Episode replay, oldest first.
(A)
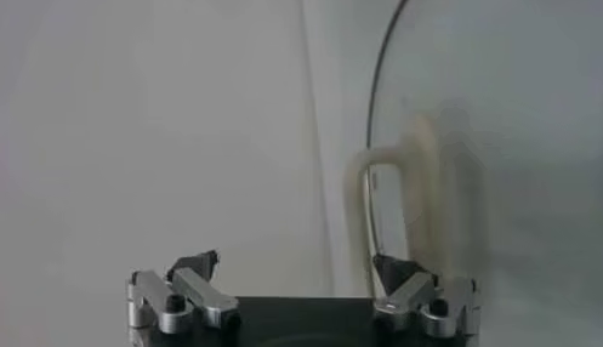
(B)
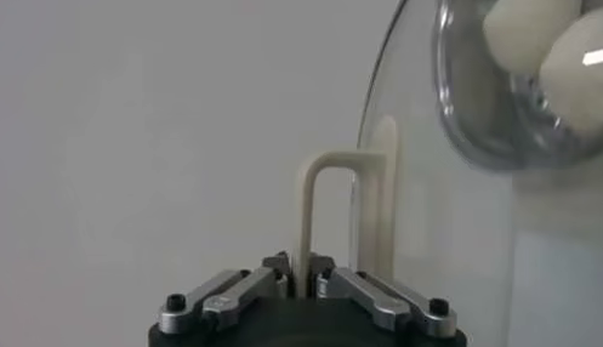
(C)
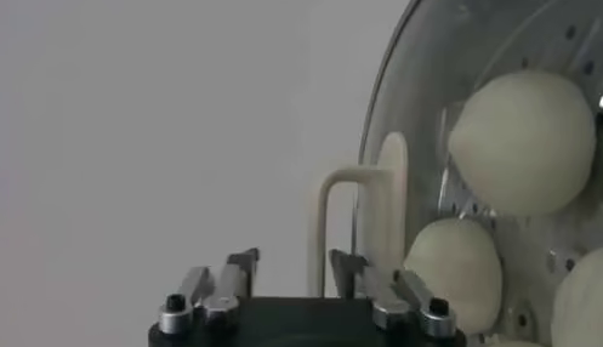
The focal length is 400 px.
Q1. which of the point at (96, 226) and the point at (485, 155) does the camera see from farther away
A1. point at (96, 226)

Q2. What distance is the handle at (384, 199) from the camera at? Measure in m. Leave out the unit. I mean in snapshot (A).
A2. 0.346

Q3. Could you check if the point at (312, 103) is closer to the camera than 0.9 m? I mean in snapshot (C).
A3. Yes

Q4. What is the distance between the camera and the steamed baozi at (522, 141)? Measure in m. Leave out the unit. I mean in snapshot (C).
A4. 0.206

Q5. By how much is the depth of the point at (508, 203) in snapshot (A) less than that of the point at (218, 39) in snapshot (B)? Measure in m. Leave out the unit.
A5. 0.346

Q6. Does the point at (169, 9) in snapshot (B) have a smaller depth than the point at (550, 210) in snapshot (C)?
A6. No

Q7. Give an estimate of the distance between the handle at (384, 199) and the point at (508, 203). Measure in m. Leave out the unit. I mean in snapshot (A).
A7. 0.142

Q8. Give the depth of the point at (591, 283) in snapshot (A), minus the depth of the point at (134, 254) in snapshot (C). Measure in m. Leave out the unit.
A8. -0.334

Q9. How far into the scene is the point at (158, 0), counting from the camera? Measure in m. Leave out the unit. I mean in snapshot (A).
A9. 0.517

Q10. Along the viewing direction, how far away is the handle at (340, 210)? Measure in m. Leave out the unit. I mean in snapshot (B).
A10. 0.588

